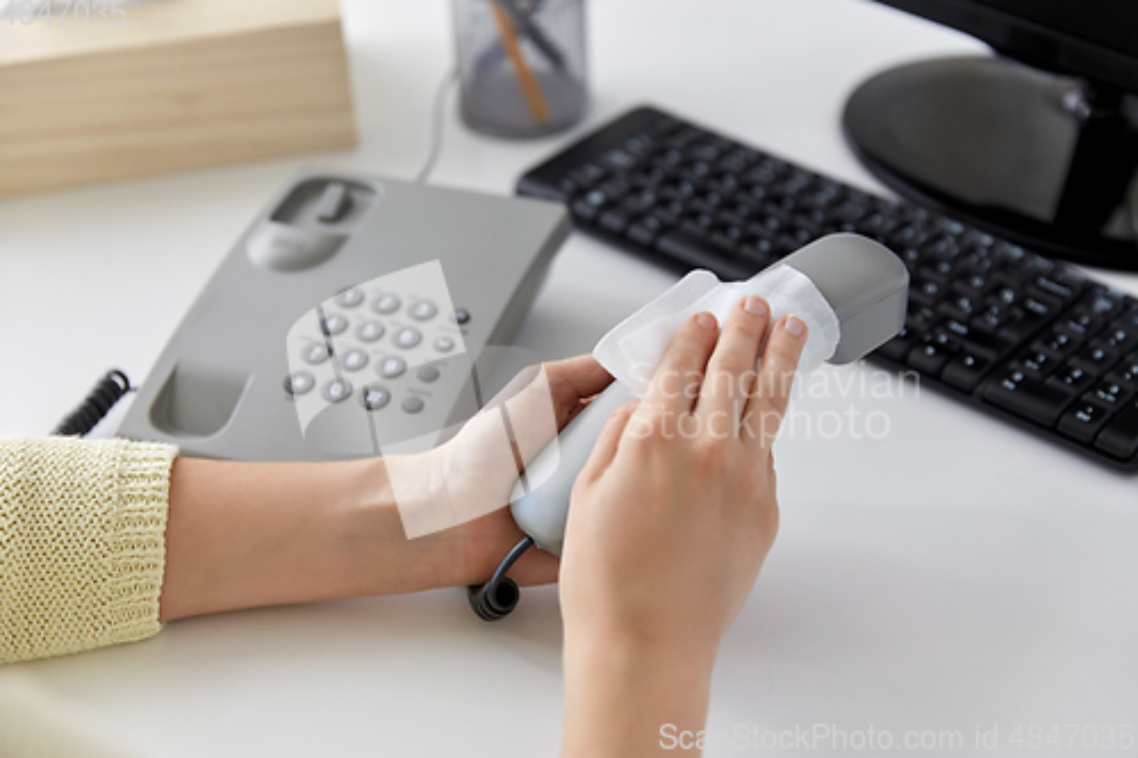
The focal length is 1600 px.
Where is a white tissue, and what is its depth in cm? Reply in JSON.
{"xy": [715, 299], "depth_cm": 64.0}
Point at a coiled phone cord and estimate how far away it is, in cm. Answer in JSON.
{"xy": [499, 588], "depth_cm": 63.4}
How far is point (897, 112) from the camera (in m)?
0.919
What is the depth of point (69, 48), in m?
0.843
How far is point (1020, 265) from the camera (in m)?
0.768
